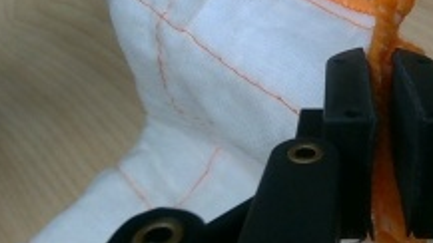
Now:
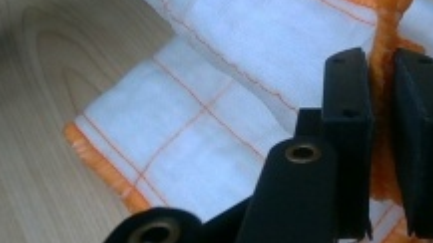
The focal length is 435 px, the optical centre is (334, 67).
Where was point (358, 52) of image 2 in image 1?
moved
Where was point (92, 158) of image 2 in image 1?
out of view
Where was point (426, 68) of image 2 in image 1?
on the gripper
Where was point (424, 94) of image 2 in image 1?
on the gripper
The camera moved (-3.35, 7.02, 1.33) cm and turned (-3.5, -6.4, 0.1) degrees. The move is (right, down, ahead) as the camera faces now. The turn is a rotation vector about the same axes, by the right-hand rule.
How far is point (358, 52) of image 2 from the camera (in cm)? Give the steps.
Match in image 1: it moved, so can't triangulate
Depth by eye: about 9.6 cm
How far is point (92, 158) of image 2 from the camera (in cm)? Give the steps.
Match in image 1: out of view, so can't triangulate
Depth by eye: about 17.2 cm
